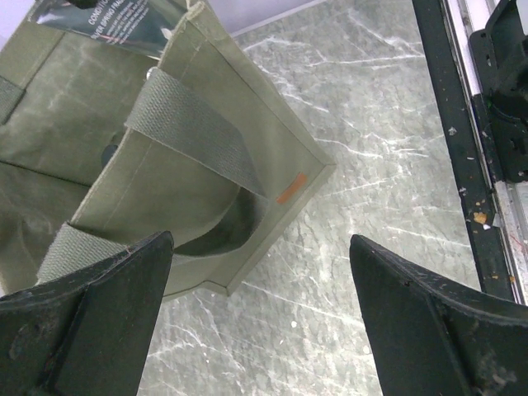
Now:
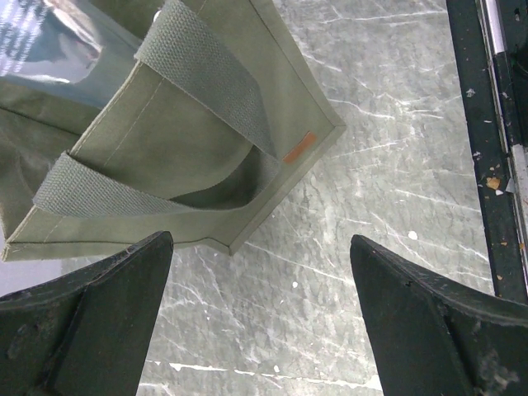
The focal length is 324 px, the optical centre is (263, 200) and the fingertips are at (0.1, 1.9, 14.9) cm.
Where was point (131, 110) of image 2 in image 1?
[125, 173]
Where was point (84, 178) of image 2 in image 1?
[87, 245]
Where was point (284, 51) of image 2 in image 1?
[265, 103]
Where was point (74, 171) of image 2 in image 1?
[77, 239]
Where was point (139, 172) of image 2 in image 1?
[137, 230]
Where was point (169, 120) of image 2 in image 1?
[162, 177]
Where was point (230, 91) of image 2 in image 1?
[216, 142]
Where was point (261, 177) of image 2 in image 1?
[254, 217]
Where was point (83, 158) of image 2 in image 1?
[84, 226]
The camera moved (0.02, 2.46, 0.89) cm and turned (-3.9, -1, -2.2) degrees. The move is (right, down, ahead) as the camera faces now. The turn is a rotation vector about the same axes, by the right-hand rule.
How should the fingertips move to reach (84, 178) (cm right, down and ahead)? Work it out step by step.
Match in image 1: (87, 245)
Lens distortion: small
Without the rotation = (87, 245) rotated by (3.9, 1, 2.2) degrees = (94, 216)
Parallax in y = 216 - 178 = 38 px
Pixels from centre = 216 - 200 = 16 px
Depth = (focal length × move down - pixels from centre × move ahead) / parallax = (324 × 2.46 - 16 × 0.89) / 38 = (797.04 - 14.24) / 38 = 782.8 / 38 = 20.6 cm
Right of the camera = (x - centre x) × depth / focal length = (84 - 263) × 20.6 / 324 = -11.4 cm
Down from the camera = (y - centre y) × depth / focal length = (178 - 200) × 20.6 / 324 = -1.4 cm
From the fingertips = (right, down, depth) - fingertips = (-11.4, -1.4, 20.6) - (0.1, 1.9, 14.9) = (-11.5, -3.3, 5.7) cm
Would the fingertips close on that exact spot? no
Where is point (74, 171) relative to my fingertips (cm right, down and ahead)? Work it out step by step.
Match in image 1: (77, 239)
Lens distortion: small
Without the rotation = (77, 239) rotated by (3.9, 1, 2.2) degrees = (84, 210)
Parallax in y = 210 - 171 = 39 px
Pixels from centre = 210 - 200 = 10 px
Depth = (focal length × move down - pixels from centre × move ahead) / parallax = (324 × 2.46 - 10 × 0.89) / 39 = (797.04 - 8.9) / 39 = 788.14 / 39 = 20.2 cm
Right of the camera = (x - centre x) × depth / focal length = (74 - 263) × 20.2 / 324 = -11.8 cm
Down from the camera = (y - centre y) × depth / focal length = (171 - 200) × 20.2 / 324 = -1.8 cm
From the fingertips = (right, down, depth) - fingertips = (-11.8, -1.8, 20.2) - (0.1, 1.9, 14.9) = (-11.9, -3.7, 5.3) cm
Would the fingertips close on that exact spot? no
